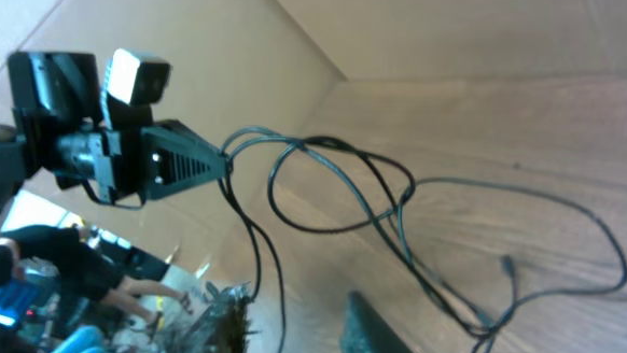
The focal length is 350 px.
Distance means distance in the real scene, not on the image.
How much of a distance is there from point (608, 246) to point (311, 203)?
0.555m

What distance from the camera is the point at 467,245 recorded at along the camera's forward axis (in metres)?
0.501

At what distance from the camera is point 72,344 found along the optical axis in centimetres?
154.4

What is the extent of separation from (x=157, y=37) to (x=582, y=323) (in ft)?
3.232

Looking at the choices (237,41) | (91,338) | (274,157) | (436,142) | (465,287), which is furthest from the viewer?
(91,338)

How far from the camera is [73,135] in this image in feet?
1.070

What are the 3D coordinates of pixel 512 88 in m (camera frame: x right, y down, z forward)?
(0.336, -0.149, 0.603)

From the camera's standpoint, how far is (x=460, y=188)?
564mm

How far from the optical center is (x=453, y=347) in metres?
0.437

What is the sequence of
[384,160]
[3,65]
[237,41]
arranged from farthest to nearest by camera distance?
1. [237,41]
2. [3,65]
3. [384,160]

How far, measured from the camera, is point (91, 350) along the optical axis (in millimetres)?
1532

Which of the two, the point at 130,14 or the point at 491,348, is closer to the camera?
the point at 491,348

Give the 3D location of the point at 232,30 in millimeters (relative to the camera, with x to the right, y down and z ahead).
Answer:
(-223, -400, 950)

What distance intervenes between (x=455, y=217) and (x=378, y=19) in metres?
0.437

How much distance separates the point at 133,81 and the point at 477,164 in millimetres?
503

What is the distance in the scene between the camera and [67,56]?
309 millimetres

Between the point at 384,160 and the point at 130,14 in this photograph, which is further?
the point at 130,14

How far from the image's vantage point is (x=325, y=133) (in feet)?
3.243

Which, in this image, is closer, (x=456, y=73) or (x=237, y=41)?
(x=456, y=73)

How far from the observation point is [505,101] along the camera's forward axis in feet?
1.967

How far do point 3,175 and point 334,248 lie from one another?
52.6 centimetres

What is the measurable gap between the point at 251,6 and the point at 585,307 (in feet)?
3.134

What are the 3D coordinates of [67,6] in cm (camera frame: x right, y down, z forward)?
(-56.7, -39.1, 77.8)
